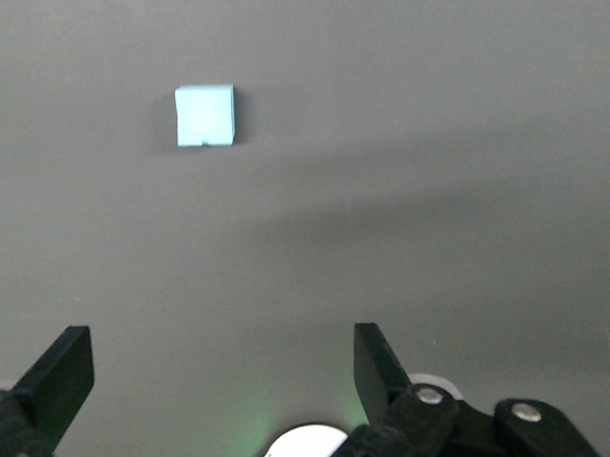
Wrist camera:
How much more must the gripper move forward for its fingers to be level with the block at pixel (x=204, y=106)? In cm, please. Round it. 33 cm
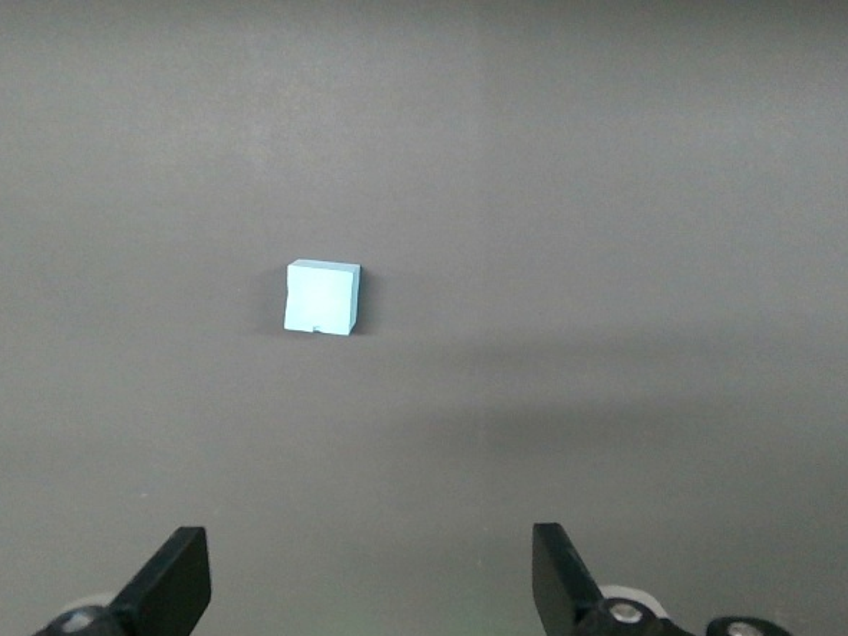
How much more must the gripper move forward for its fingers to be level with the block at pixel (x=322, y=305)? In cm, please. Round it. 35 cm
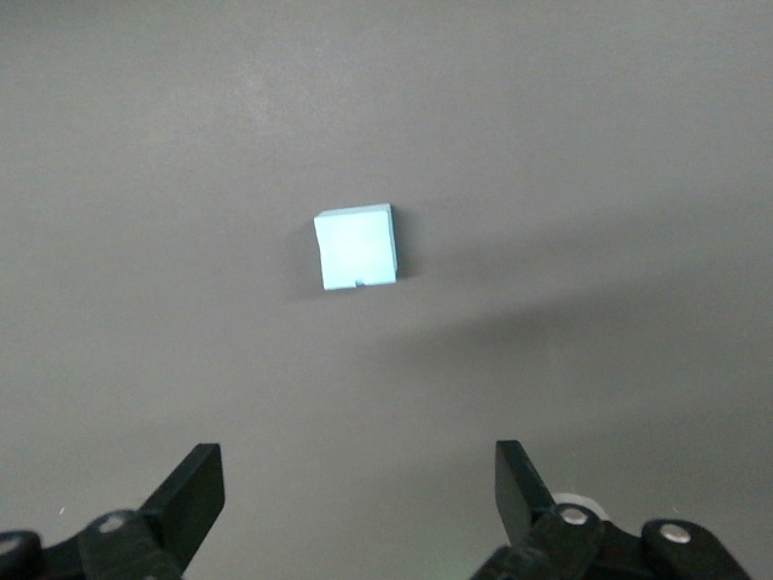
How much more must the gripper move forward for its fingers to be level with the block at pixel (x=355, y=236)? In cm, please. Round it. 22 cm
